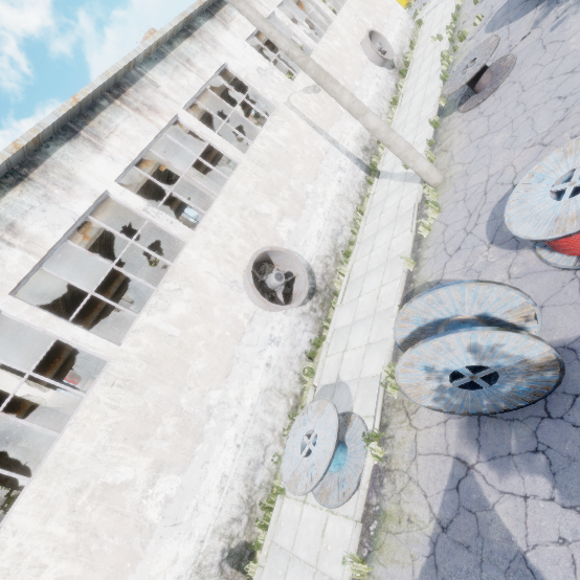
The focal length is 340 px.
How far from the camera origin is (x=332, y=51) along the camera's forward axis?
18317 mm

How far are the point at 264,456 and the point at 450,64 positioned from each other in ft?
59.2

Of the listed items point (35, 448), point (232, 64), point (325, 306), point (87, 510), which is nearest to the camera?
point (87, 510)

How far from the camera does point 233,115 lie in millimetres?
36949

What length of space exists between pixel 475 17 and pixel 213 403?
67.0ft

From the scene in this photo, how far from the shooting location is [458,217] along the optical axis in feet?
28.2

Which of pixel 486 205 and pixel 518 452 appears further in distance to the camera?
pixel 486 205

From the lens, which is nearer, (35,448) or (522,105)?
(522,105)

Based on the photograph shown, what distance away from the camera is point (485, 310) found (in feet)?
15.5

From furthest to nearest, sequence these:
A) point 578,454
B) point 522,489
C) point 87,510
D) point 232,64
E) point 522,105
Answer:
point 232,64 → point 522,105 → point 87,510 → point 522,489 → point 578,454

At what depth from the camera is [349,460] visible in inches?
286

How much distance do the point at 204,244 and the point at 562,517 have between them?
10.0 meters

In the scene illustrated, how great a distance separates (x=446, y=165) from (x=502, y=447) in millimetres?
8735

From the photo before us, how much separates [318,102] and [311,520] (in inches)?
659

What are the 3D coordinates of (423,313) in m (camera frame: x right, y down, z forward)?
(2.03, 0.36, 5.00)

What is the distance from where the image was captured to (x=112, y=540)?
7.34 meters

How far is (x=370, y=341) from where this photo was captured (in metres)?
9.03

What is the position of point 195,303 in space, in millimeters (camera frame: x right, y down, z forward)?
(-2774, 390, 9971)

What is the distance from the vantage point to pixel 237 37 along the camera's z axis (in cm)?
1483

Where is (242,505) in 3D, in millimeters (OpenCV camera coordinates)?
(-1236, 5633, 8765)

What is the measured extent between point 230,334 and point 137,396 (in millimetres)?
2939

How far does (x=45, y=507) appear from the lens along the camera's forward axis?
7031 mm
